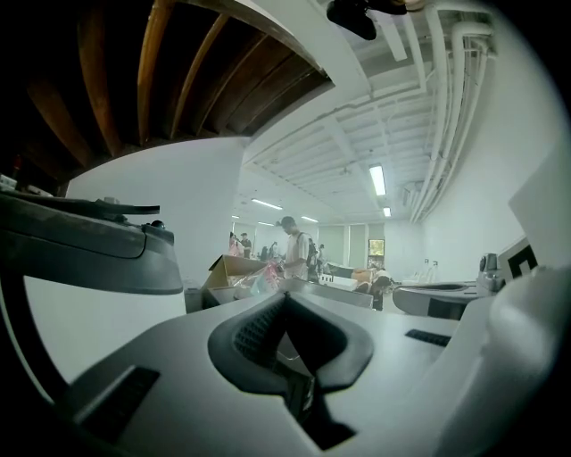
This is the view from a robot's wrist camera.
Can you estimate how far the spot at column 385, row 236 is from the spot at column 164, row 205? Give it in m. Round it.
6.0 metres.
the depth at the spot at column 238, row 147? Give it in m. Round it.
1.7 metres.
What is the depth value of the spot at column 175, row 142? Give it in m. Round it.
1.0 metres.
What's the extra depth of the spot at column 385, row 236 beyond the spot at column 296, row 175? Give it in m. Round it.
1.4 metres.
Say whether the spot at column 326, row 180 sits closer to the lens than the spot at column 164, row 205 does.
Nope.
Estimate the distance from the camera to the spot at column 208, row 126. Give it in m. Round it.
1.2 metres.
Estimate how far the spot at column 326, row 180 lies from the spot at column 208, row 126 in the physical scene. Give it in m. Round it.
2.7 metres.
